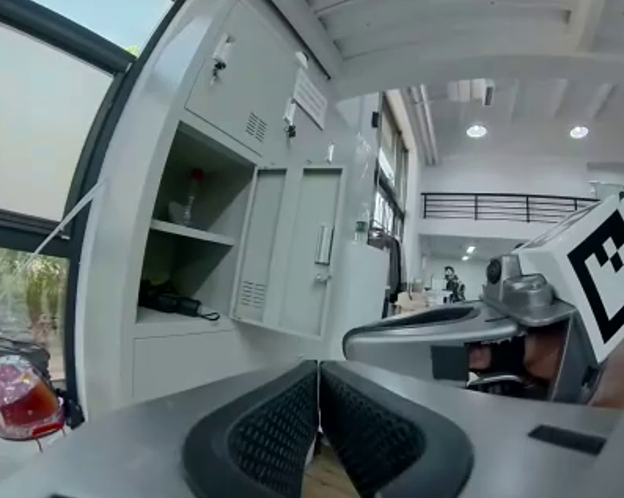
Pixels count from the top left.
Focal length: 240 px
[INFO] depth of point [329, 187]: 0.6 m
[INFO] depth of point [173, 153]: 0.6 m
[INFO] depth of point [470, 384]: 0.1 m
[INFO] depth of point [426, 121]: 4.9 m
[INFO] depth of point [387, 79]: 1.6 m
